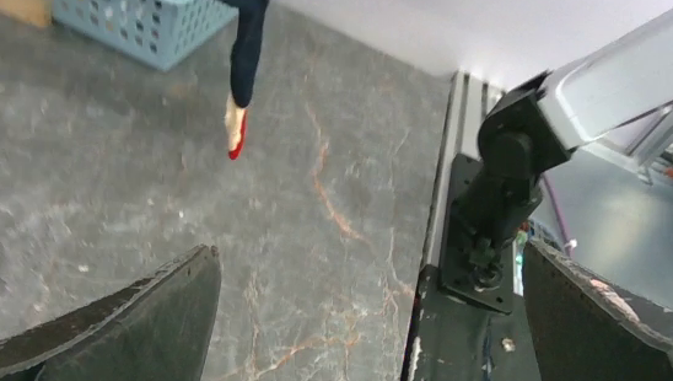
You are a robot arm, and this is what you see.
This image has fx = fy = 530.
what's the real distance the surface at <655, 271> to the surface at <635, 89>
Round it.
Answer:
30 centimetres
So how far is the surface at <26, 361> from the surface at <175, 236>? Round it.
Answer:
33 centimetres
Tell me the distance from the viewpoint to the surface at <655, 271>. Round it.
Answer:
57 centimetres
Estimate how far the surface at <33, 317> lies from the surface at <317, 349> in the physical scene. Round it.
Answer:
17 centimetres
